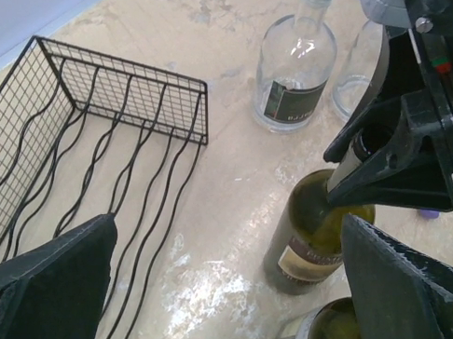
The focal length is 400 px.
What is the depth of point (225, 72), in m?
0.622
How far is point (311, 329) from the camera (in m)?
0.298
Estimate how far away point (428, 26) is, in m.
0.145
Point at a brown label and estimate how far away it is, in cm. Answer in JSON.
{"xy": [308, 267], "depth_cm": 36.6}
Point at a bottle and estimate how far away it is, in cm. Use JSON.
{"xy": [299, 42], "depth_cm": 45.3}
